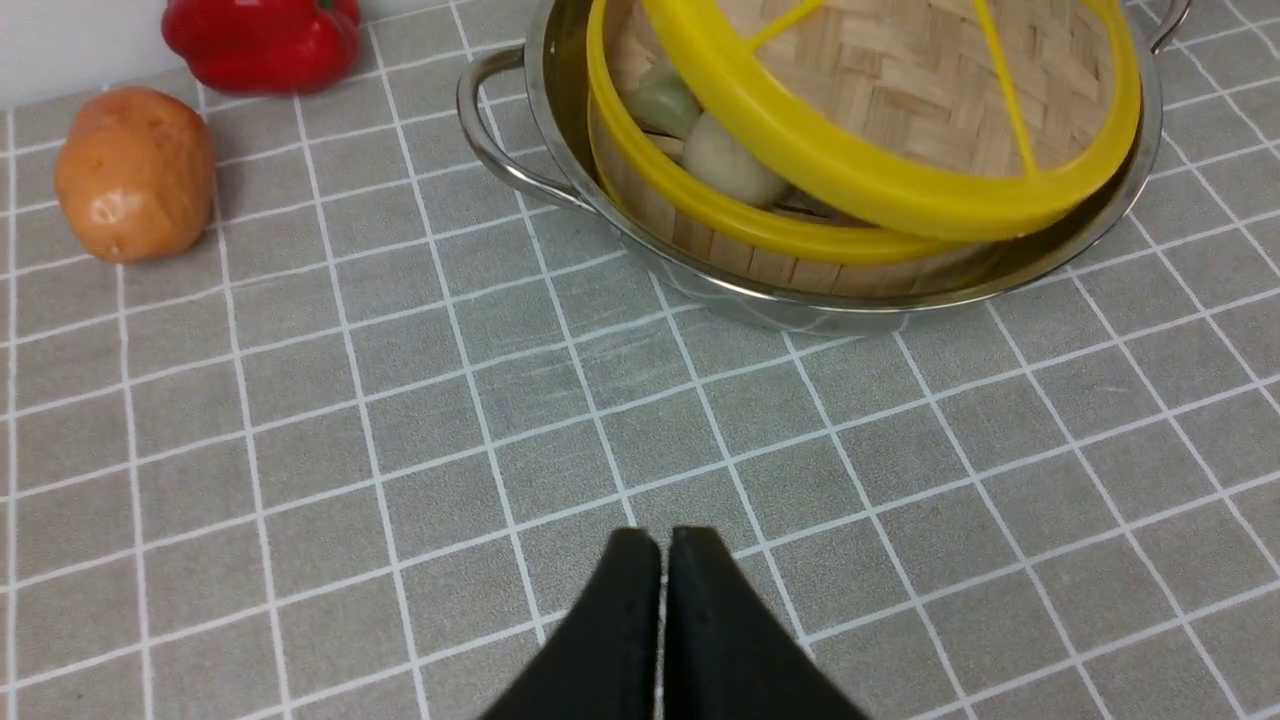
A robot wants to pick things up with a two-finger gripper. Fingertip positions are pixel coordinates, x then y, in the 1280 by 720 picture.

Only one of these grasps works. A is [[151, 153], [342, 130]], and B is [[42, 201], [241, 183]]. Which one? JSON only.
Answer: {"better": "B", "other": "finger_hits_object"}

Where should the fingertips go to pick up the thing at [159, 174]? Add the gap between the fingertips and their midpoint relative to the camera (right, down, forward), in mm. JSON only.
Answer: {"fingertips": [[45, 193], [241, 180]], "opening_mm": 87, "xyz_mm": [-228, -84, 414]}

